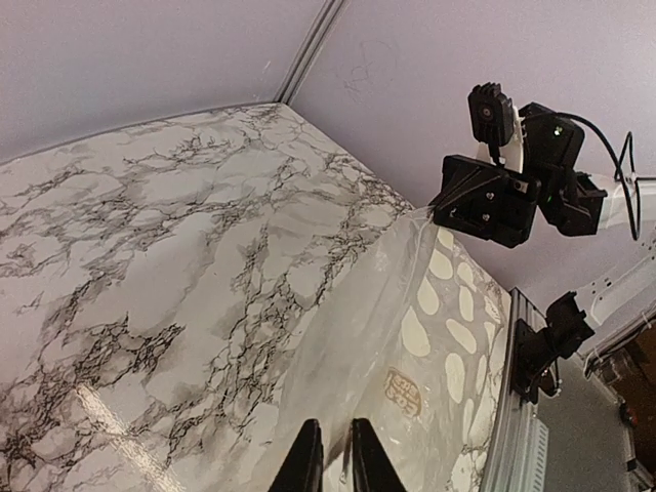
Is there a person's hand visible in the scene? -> No, no hand is visible.
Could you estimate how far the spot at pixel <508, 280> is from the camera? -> It's roughly 0.742 meters from the lens.
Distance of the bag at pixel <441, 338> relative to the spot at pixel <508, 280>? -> Close to 0.366 meters.
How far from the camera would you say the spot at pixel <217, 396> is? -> The spot at pixel <217, 396> sits about 0.280 meters away.
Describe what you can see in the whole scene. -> A white surface with dark grey marbling fills much of the view, with a plain pale wall behind it. A translucent bag with pale oval spots lies at the near right side of the surface, and a black gripper on a robot arm is at its top end. More robot hardware is visible at the right, and the dark tips of your own gripper show at the bottom.
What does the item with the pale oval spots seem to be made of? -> Thin, see-through plastic.
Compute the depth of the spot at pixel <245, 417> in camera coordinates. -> That's 0.279 meters.
